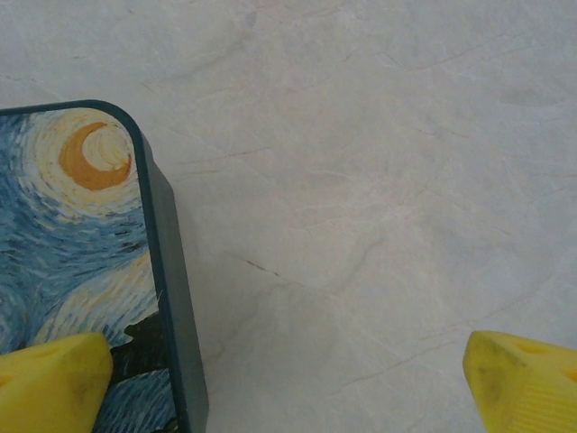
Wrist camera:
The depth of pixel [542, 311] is 0.196 m.
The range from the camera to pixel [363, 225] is 0.188 m.
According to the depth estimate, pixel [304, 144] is 0.189 m from the camera.
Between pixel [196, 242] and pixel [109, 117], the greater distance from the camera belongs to pixel [196, 242].
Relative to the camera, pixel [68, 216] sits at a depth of 0.095 m.
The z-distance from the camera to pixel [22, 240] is 0.093 m.
